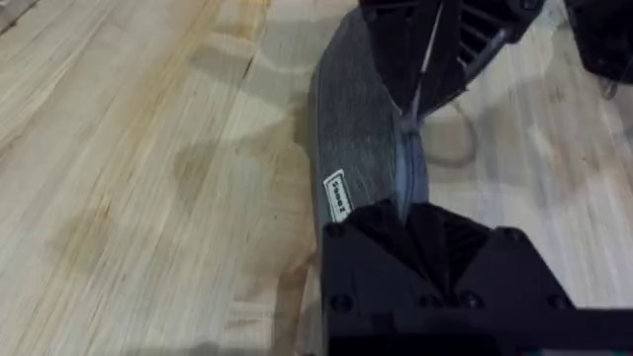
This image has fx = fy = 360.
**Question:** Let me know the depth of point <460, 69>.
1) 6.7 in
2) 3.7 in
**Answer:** 1)

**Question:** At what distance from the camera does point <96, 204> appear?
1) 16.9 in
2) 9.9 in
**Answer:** 2)

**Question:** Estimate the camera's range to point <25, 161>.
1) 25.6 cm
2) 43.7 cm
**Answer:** 1)

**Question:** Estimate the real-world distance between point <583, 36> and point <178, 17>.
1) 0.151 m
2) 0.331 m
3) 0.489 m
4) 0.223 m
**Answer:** 3)

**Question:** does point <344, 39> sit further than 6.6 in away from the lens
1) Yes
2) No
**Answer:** 1)

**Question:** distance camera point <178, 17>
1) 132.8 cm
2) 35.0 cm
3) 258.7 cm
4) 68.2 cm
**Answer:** 2)

